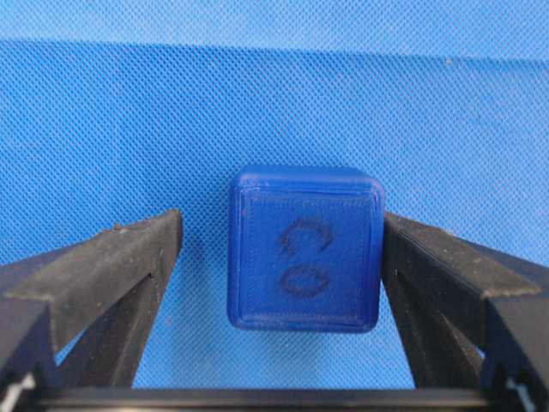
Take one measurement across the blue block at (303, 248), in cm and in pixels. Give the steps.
True size ≈ 4.0 cm
Endpoints: (228, 246), (381, 252)
Size in pixels = √((381 − 228)² + (252 − 246)²) = 153 px
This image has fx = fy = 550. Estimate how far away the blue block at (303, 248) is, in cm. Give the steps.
Distance = focal length × true size / size in pixels = 550 × 4.0 / 153 = 14.4 cm
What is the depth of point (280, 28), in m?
0.173
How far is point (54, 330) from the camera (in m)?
0.092
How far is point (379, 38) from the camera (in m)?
0.173
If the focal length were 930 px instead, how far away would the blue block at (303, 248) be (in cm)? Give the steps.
Distance = focal length × true size / size in pixels = 930 × 4.0 / 153 = 24.3 cm
